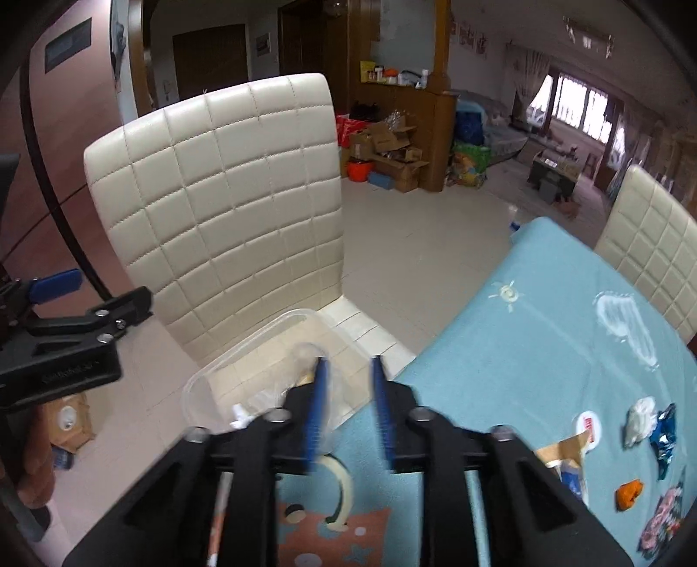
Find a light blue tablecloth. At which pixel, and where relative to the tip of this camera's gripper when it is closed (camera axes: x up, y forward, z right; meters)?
[545,327], offset (0.003, 0.099, 0.209)

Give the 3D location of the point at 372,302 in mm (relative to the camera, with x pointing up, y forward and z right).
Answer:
(-30, 1275, 113)

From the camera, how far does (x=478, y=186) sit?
2190 millimetres

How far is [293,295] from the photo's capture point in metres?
0.55

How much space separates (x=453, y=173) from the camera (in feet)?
7.09

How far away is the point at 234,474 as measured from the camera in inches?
2.03

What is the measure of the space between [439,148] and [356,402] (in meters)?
2.03

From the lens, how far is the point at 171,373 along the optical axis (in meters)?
0.97

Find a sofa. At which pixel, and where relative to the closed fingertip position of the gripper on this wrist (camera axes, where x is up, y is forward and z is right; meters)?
(501, 122), offset (3.052, 3.231, 2.658)

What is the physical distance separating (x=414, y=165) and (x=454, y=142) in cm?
63.5

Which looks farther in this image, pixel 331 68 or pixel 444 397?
pixel 331 68

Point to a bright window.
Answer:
(575, 105)

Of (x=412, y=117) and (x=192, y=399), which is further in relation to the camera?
(x=412, y=117)

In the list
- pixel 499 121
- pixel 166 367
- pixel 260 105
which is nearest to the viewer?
pixel 260 105

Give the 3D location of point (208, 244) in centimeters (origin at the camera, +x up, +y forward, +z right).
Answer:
(7.9, 36.2, -21.3)

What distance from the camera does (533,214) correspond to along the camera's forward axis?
6.436 ft

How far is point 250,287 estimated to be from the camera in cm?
46.4

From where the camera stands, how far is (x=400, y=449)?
6.7 centimetres

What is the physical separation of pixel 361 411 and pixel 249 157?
0.36 metres

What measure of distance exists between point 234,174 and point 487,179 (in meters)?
2.83

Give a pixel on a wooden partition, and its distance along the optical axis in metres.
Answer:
(440, 87), 1.463 metres

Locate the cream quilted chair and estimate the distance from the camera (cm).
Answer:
(218, 210), 34.6 cm
